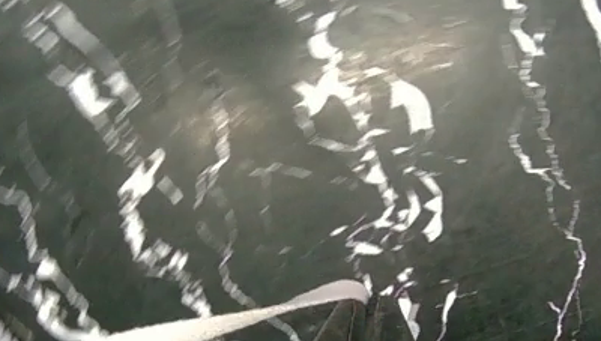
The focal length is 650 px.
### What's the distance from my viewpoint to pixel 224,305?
Looks like 0.306 m.

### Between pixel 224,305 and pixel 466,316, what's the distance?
Straight line: 0.121 m.

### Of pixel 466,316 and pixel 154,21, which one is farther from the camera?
Pixel 466,316.

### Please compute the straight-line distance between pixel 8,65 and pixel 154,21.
0.055 m

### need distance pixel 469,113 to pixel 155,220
Close to 0.142 m.

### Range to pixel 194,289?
0.302 m, roughly.

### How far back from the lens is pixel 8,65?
0.260 m or so.

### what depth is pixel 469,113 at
0.280 m.

